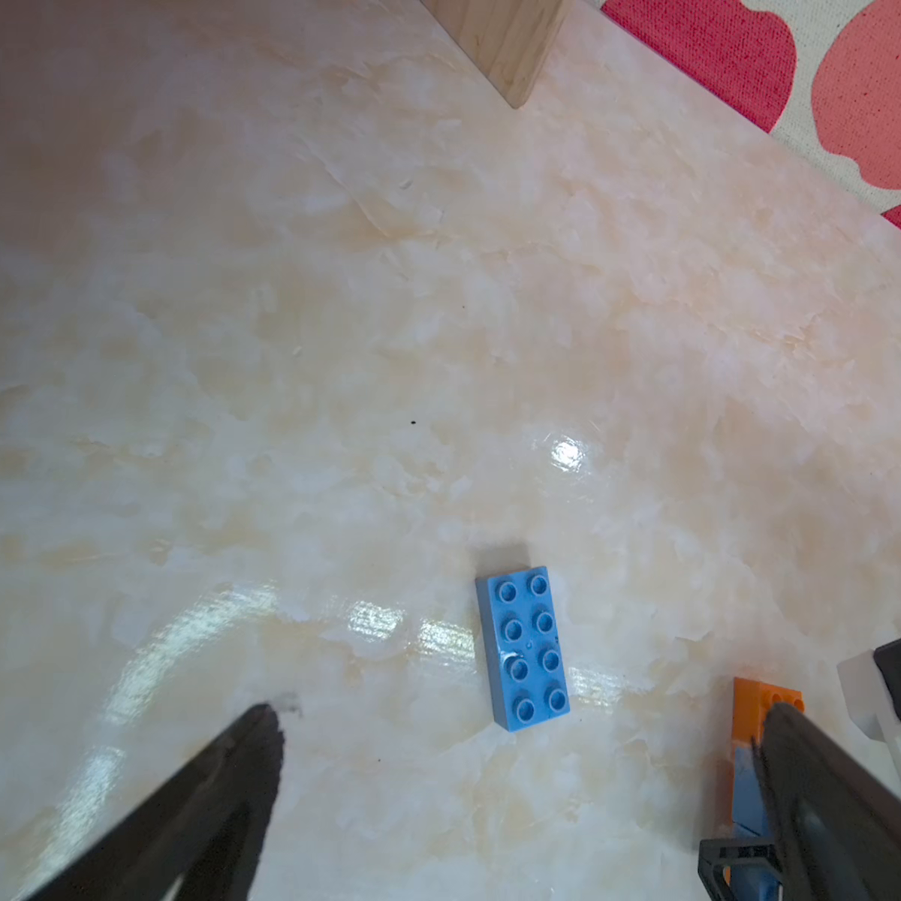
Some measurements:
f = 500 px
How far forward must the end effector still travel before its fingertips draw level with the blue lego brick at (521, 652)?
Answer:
About 10.4 cm.
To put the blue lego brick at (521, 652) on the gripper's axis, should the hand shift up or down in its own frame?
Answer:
Down.
